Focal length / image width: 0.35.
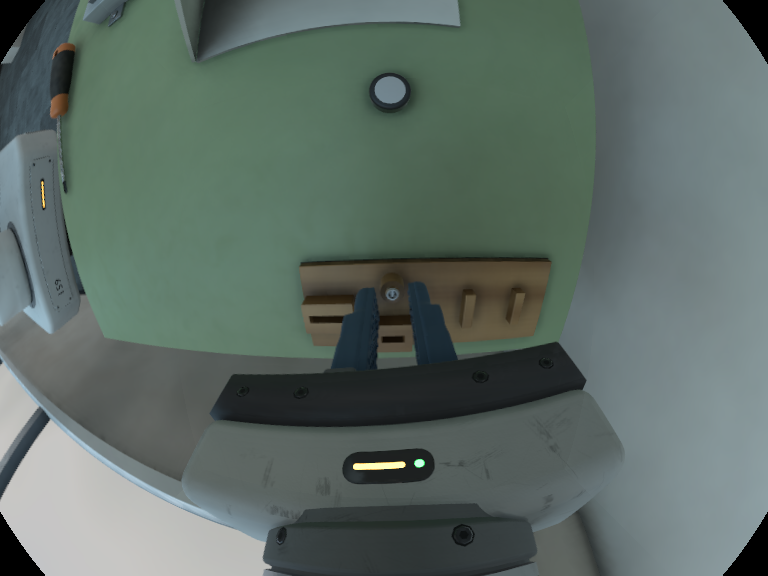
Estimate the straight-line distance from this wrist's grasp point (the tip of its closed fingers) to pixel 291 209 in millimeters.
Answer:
92

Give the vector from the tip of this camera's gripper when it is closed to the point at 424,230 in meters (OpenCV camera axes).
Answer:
(0.022, -0.046, 0.014)

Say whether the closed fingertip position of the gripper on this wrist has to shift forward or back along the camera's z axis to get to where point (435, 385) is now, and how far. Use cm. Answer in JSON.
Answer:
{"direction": "back", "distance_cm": 9.7}

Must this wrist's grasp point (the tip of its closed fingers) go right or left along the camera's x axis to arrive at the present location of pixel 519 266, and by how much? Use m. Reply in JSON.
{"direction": "right", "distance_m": 0.095}

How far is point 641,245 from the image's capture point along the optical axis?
20.0 centimetres

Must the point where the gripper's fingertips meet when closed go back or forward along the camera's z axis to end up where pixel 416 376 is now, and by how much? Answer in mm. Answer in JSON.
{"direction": "back", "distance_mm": 92}

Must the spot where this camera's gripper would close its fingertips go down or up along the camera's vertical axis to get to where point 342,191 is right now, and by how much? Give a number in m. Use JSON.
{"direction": "up", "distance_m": 0.070}

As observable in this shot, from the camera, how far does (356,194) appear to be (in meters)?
0.167

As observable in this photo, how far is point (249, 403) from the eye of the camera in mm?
67

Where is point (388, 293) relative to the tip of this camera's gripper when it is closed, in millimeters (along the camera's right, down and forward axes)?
(-3, -3, 6)

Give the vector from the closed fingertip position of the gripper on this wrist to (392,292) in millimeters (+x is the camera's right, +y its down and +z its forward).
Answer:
(0, -4, 9)

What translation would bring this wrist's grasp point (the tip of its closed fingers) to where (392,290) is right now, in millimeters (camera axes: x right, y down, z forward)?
(0, -5, 5)

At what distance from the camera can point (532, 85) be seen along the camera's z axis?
12.9cm

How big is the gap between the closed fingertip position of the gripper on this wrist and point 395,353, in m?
0.077

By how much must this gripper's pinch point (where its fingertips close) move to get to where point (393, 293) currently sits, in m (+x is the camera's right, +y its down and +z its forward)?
(0.001, -0.003, 0.009)

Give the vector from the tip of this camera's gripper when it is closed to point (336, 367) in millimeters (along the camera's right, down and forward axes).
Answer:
(-24, 23, -66)

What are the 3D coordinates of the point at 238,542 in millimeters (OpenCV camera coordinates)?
(-206, 360, 214)
